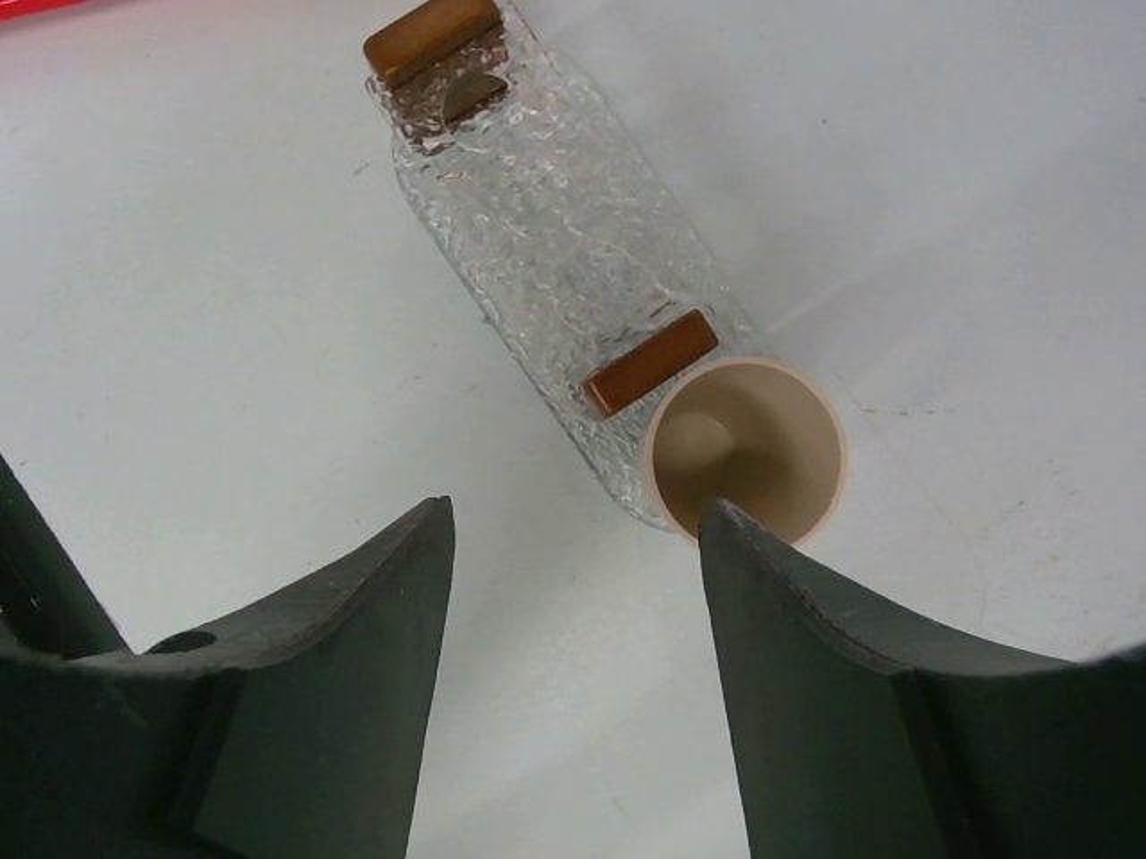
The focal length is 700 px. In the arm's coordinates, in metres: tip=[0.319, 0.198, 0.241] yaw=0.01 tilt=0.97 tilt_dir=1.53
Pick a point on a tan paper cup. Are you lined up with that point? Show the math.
Tan paper cup: at (744, 450)
Spot straight below the gripper: (550, 501)
Error right in the image ~ 0.098 m
Error up in the image ~ 0.026 m
Image right, in the arm's axes = (cos(yaw), sin(yaw)) = (cos(0.01), sin(0.01)) = (1.000, 0.010)
Image up, in the arm's axes = (-sin(yaw), cos(yaw)) = (-0.010, 1.000)
Move = error right * image right + error up * image up = 0.098 * (1.000, 0.010) + 0.026 * (-0.010, 1.000) = (0.098, 0.027) m
Goal = tip + move = (0.319, 0.198) + (0.098, 0.027) = (0.417, 0.225) m
Distance to move = sqrt(0.098**2 + 0.027**2) = 0.102 m
Lined up (within 0.02 m)? 0.102 >= 0.02, so no
